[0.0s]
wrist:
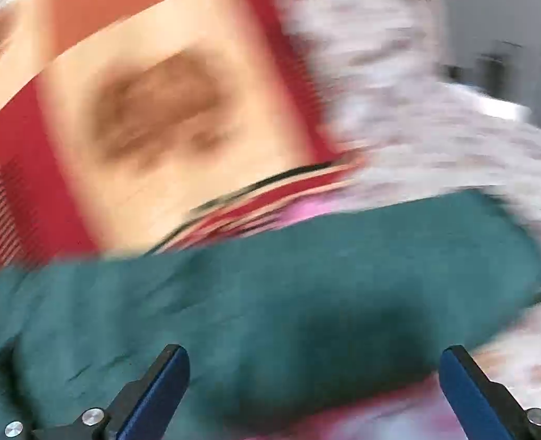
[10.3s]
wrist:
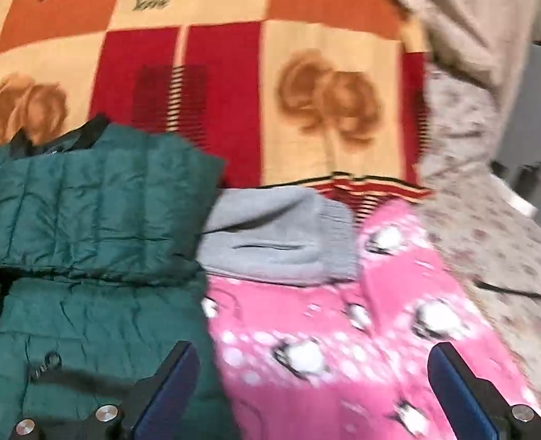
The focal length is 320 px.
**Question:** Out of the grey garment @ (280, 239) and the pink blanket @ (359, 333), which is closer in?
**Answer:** I'd say the pink blanket.

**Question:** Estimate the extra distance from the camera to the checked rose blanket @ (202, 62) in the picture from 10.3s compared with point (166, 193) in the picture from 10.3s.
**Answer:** Something like 11.7 centimeters.

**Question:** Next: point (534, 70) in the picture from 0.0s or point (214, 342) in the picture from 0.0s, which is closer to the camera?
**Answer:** Point (214, 342) in the picture from 0.0s is closer.

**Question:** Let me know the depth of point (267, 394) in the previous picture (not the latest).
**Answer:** 17.0 centimeters from the camera.

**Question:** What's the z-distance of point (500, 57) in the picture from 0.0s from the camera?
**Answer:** I'd say 41.7 centimeters.

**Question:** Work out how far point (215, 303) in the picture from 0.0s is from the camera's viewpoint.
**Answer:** Depth: 22.1 centimeters.

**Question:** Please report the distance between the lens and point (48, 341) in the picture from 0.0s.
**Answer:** Its depth is about 19.1 centimeters.

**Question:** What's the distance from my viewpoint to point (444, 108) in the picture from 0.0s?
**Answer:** 41.8 centimeters.

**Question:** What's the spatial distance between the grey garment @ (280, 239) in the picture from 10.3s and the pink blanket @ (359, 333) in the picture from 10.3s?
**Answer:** The distance is about 15.4 centimeters.

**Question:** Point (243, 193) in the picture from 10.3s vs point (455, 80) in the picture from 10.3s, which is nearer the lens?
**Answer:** It looks like point (243, 193) in the picture from 10.3s is nearer.

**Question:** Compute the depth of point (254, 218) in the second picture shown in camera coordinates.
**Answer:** Looks like 40.6 centimeters.

